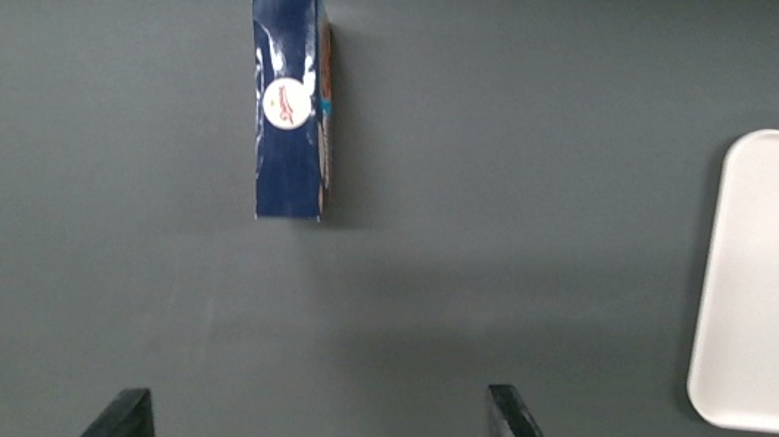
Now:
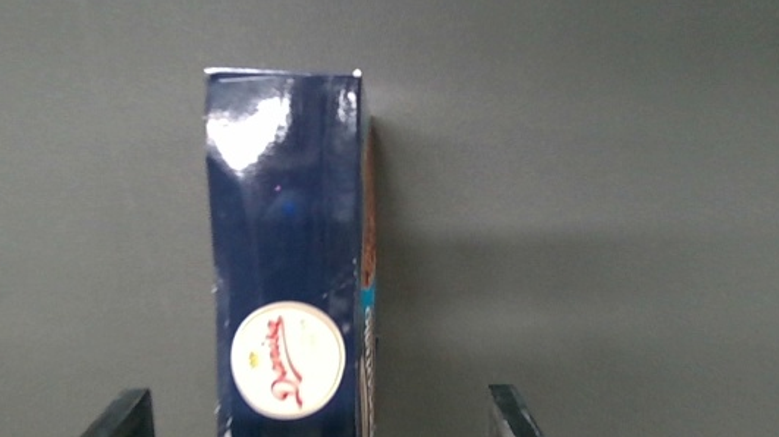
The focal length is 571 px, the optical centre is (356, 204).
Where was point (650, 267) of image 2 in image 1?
[486, 109]
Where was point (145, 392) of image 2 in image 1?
on the gripper
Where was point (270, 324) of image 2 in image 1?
[277, 87]
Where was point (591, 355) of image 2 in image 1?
[453, 159]
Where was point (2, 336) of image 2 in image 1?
[116, 150]
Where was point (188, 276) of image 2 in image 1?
[225, 114]
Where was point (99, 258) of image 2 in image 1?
[173, 104]
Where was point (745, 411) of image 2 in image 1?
[539, 191]
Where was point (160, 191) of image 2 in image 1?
[209, 65]
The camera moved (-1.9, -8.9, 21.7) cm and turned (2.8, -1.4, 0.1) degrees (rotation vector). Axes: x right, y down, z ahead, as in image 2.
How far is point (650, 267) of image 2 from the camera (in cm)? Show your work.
In image 1: (486, 109)
Lens distortion: small
With the camera's turn undone = (486, 109) rotated by (-2.8, 1.4, -0.1) degrees = (500, 137)
Parallax in x = 500 - 650 = -150 px
Pixels from centre = 500 - 356 = 144 px
Depth = (focal length * move right - pixels from centre * move ahead) / parallax = (571 * (-1.9) - 144 * 21.7) / (-150) = (-1084.9 - 3124.8) / (-150) = -4209.7 / (-150) = 28.1 cm
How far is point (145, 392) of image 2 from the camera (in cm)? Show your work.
In image 1: it moves with the camera, so can't triangulate
Depth ~ 14.6 cm
